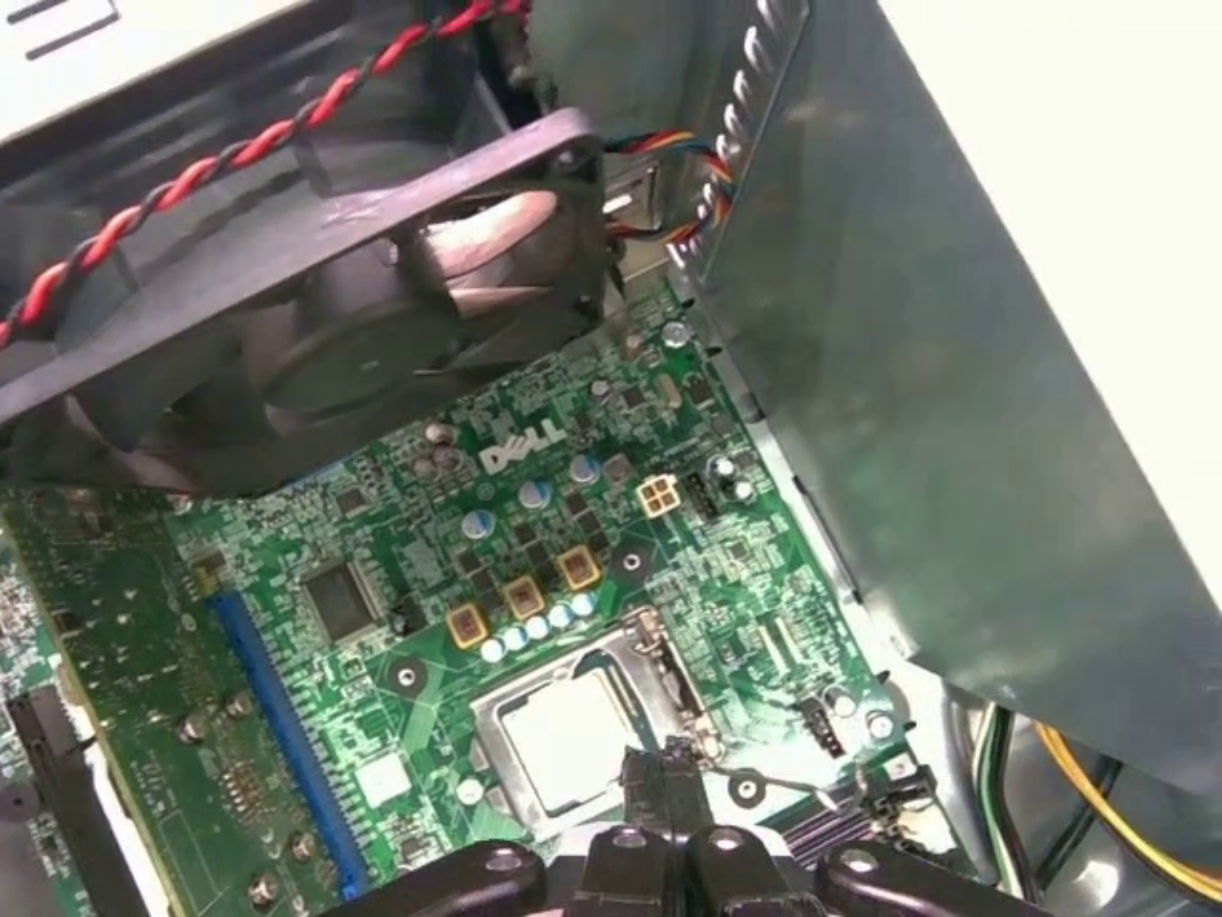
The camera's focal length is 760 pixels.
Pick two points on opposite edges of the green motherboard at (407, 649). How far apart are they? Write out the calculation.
Real size: about 18.3 cm
Opposite edges: (103, 745), (799, 527)
Size in the image = sqrt((799 - 103)^2 + (745 - 527)^2) = 729 px
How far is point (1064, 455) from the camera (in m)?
0.10
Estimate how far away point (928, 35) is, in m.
0.09
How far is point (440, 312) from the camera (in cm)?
13.0
